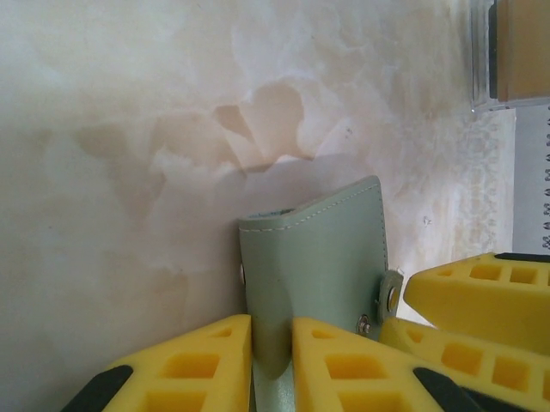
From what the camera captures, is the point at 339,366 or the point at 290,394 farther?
the point at 290,394

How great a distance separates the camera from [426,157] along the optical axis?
220mm

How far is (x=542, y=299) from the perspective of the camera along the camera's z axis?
0.375 ft

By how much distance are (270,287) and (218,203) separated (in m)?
0.03

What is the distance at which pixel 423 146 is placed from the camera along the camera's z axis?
21.3cm

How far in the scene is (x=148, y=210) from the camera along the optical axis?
7.8 cm

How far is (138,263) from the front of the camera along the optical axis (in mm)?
76

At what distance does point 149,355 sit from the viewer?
0.07 m

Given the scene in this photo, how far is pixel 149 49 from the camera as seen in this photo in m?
0.08

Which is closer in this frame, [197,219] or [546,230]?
[197,219]

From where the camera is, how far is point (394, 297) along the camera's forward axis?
0.447ft

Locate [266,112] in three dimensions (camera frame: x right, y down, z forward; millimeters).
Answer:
(-1, -30, 105)

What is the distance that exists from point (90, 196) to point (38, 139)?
0.01 meters

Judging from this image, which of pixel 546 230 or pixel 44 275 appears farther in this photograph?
pixel 546 230

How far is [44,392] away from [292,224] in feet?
0.21

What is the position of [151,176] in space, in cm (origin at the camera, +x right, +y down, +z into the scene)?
(-2.7, -0.7, 7.8)

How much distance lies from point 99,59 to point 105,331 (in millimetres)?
57
